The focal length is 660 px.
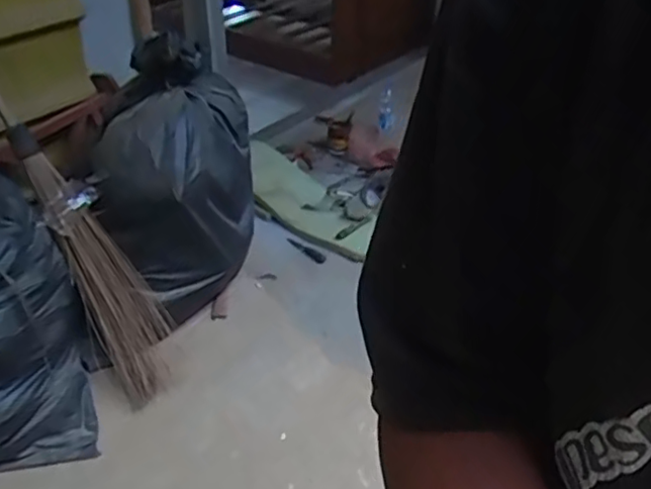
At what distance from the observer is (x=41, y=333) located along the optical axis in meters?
1.486

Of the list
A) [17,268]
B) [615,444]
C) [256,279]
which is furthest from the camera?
[256,279]

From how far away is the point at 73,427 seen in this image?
155.8 centimetres

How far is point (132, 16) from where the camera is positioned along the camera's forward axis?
6.060 ft

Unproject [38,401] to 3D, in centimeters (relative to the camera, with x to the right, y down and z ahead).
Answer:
(-65.5, 35.9, 151.0)

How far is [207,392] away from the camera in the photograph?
1661 mm

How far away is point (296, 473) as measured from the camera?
4.950 ft

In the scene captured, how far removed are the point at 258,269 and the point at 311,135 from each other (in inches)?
38.86

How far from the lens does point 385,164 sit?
8.287ft

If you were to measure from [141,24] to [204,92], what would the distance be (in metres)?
0.466

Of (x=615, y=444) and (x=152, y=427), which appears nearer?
(x=615, y=444)

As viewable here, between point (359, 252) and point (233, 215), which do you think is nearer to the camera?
point (233, 215)

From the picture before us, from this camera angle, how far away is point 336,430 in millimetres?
1600

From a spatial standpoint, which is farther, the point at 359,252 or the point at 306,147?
the point at 306,147

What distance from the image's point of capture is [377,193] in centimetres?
230.4

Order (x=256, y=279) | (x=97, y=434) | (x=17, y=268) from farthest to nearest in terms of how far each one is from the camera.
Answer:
(x=256, y=279)
(x=97, y=434)
(x=17, y=268)

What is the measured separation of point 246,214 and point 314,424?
1.906 feet

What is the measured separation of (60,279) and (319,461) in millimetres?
734

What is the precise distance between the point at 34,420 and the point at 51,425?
40 millimetres

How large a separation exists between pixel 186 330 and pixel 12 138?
0.651 meters

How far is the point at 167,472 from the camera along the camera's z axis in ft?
4.912

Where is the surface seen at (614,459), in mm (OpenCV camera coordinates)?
(100, 75, 230)

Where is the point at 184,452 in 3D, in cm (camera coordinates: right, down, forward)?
(-33.2, 48.9, 155.3)
